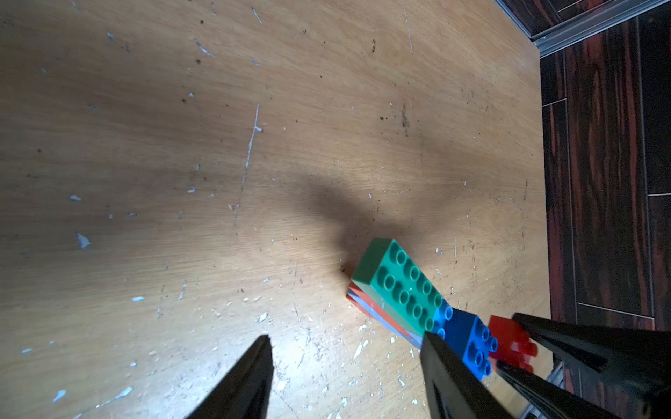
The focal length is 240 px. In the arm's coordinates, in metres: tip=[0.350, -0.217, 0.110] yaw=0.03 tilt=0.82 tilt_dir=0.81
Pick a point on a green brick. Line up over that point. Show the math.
Green brick: at (390, 278)
Spot straight below the gripper: (262, 294)
Offset right in the image ≈ 0.053 m
Offset up in the image ≈ 0.016 m
Image right, in the arm's axes = (cos(yaw), sin(yaw)) = (cos(0.03), sin(0.03)) = (1.000, 0.030)
Image up, in the arm's axes = (-sin(yaw), cos(yaw)) = (-0.030, 1.000)
Move = offset right × image right + offset up × image up = 0.053 × (1.000, 0.030) + 0.016 × (-0.030, 1.000) = (0.053, 0.018) m
Goal = tip + move = (0.350, -0.217) + (0.053, 0.018) = (0.403, -0.199) m
Distance to move = √(0.053² + 0.018²) = 0.056 m
Already lined up (within 0.02 m)? 0.056 ≥ 0.02, so no
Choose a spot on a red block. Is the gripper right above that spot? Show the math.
Red block: at (516, 351)
Spot straight below the gripper: (262, 294)
Offset right in the image ≈ 0.150 m
Offset up in the image ≈ -0.040 m
Image right, in the arm's axes = (cos(yaw), sin(yaw)) = (cos(0.03), sin(0.03)) = (1.000, 0.030)
Image up, in the arm's axes = (-sin(yaw), cos(yaw)) = (-0.030, 1.000)
Move = offset right × image right + offset up × image up = 0.150 × (1.000, 0.030) + (-0.040) × (-0.030, 1.000) = (0.151, -0.036) m
Goal = tip + move = (0.350, -0.217) + (0.151, -0.036) = (0.501, -0.253) m
Distance to move = √(0.151² + (-0.036)²) = 0.155 m
Lined up (within 0.02 m)? 0.155 ≥ 0.02, so no
